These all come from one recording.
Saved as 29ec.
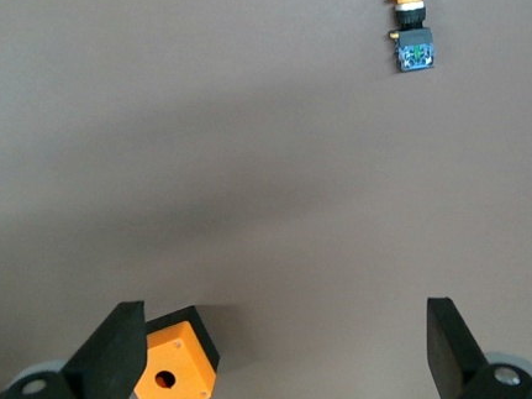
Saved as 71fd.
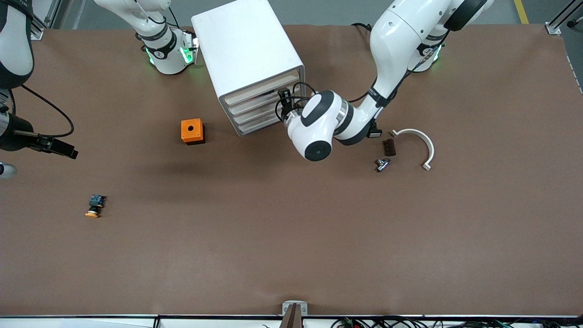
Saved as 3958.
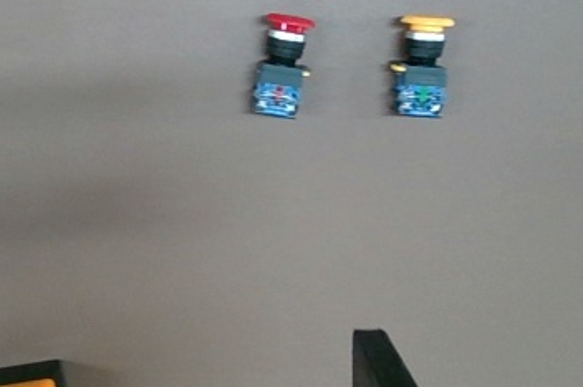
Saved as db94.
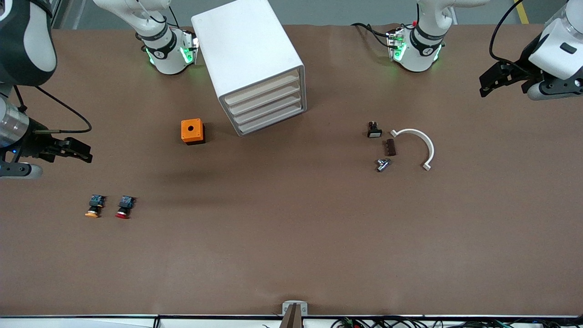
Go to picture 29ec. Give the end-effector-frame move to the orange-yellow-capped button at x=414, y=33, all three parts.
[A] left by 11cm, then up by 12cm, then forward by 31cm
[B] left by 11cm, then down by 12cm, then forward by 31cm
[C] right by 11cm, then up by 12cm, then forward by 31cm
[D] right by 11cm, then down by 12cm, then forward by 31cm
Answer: [C] right by 11cm, then up by 12cm, then forward by 31cm
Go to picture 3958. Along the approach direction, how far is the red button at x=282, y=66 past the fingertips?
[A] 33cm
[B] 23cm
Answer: [A] 33cm
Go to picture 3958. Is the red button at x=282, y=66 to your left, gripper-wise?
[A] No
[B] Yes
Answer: [A] No
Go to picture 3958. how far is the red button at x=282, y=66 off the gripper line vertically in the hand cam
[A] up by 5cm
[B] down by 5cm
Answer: [A] up by 5cm
